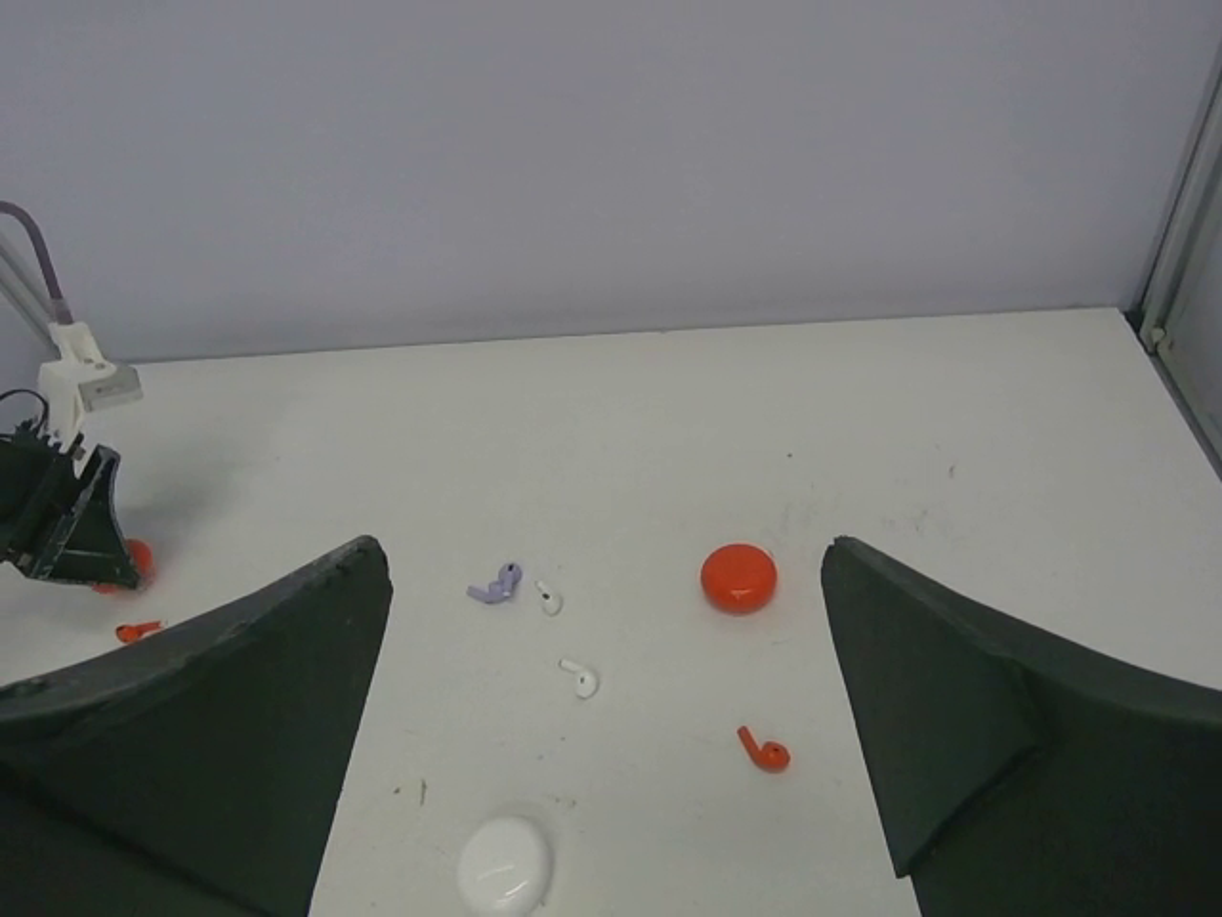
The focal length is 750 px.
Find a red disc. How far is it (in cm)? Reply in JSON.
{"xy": [739, 572], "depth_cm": 47.9}
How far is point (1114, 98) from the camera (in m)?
0.550
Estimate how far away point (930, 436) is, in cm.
56.3
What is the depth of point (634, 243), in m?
0.695
